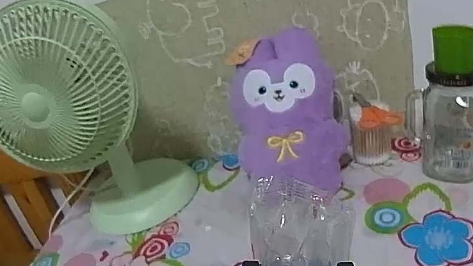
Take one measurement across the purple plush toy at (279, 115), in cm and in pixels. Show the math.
True size ~ 11.9 cm
Edges: (238, 123), (332, 106)
Apparent size = sqrt((332 - 238)**2 + (123 - 106)**2) = 96 px
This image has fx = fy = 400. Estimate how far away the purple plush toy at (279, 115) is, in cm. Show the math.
Depth = focal length * true size / apparent size = 400 * 11.9 / 96 = 49.6 cm
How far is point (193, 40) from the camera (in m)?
0.533
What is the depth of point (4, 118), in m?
0.354
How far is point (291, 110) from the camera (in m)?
0.463
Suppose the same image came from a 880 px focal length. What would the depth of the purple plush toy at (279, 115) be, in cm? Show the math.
Depth = focal length * true size / apparent size = 880 * 11.9 / 96 = 109.1 cm
